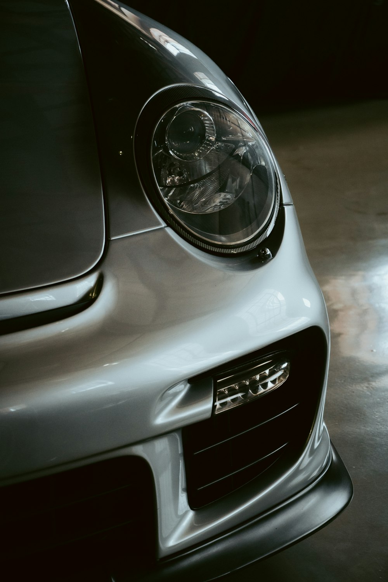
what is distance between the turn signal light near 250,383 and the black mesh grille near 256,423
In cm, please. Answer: Approx. 7 cm
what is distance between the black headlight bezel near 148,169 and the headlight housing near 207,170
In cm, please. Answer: Approx. 11 cm
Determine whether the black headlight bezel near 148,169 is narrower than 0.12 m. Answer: No
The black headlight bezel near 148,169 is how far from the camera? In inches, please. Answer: Approx. 53 in
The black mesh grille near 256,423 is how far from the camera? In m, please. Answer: Approx. 1.30 m
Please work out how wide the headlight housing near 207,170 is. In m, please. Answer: Approx. 0.21 m
